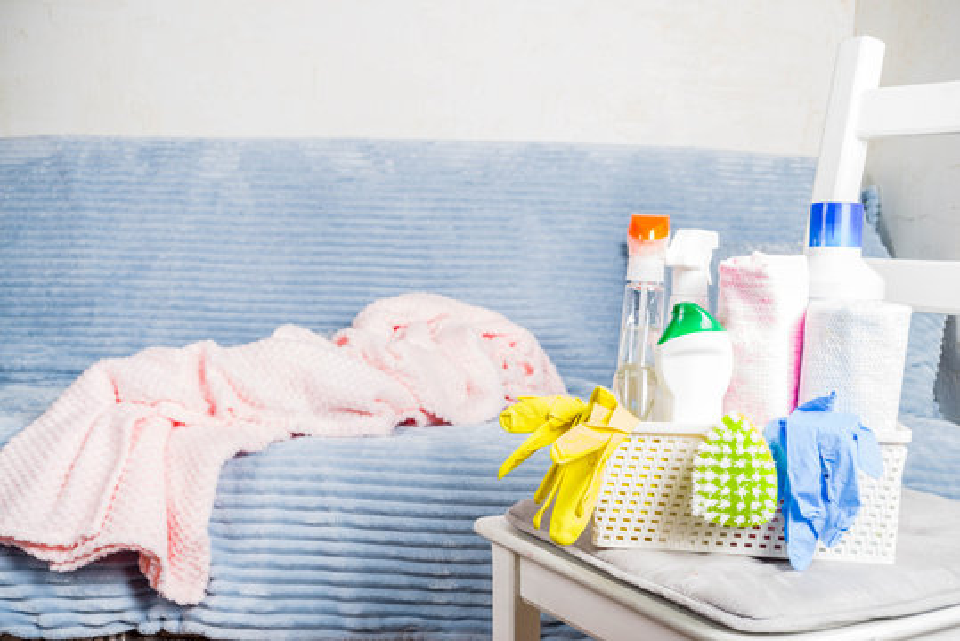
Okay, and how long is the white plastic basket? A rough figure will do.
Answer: 28 centimetres
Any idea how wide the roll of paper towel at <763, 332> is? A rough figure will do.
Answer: 8 centimetres
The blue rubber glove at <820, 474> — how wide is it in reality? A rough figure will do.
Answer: 9 centimetres
